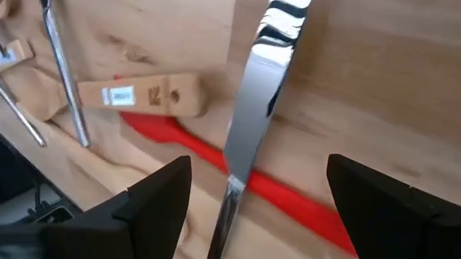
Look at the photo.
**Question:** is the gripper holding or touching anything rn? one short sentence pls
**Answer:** No, the gripper doesn't appear to be holding anything.

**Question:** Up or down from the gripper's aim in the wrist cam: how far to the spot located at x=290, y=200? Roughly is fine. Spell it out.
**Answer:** four centimetres down

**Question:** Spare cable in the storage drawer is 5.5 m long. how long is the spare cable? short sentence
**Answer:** The spare cable is 5.5 m long.

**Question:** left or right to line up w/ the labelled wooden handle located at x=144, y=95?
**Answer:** left

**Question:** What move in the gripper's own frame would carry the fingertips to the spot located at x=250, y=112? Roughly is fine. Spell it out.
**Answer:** zero centimetres to the left / one centimetre up / three centimetres forward

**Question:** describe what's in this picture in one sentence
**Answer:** Black gripper fingers are open above a wooden surface with a shiny metal utensil, a long red object and several wooden and metal utensils on it.

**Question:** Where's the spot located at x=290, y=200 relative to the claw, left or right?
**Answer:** right

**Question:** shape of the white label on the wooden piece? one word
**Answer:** Rectangular

